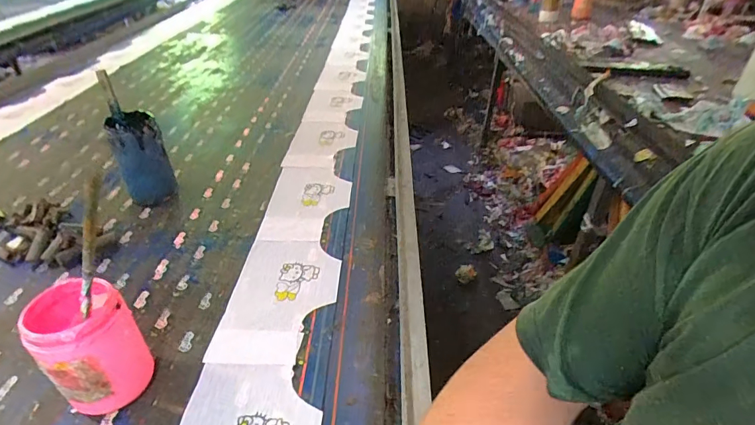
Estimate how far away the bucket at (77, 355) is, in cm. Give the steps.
Endpoints: (46, 288), (132, 402)
Real size: about 16.9 cm
Size in the image = sqrt((132 - 46)^2 + (402 - 288)^2) = 143 px
Focal length: about 420 px
Distance from the camera = focal length * real size / size in the image = 420 * 16.9 / 143 = 49.6 cm
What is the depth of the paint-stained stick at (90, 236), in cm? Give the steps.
Endpoints: (94, 173), (83, 318)
Real size: about 13.2 cm
Size in the image = sqrt((94 - 83)^2 + (318 - 173)^2) = 145 px
Distance from the camera = focal length * real size / size in the image = 420 * 13.2 / 145 = 38.2 cm
